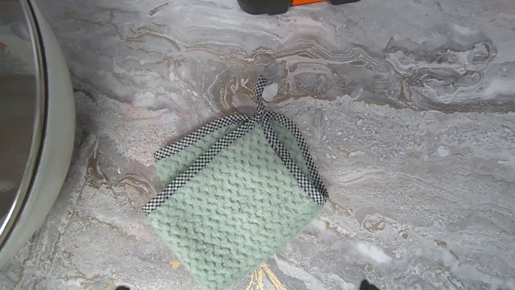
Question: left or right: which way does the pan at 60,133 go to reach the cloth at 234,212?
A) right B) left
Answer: A

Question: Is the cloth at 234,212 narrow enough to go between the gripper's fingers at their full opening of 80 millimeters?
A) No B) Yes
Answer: A

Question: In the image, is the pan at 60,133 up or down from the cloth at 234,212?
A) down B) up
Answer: B

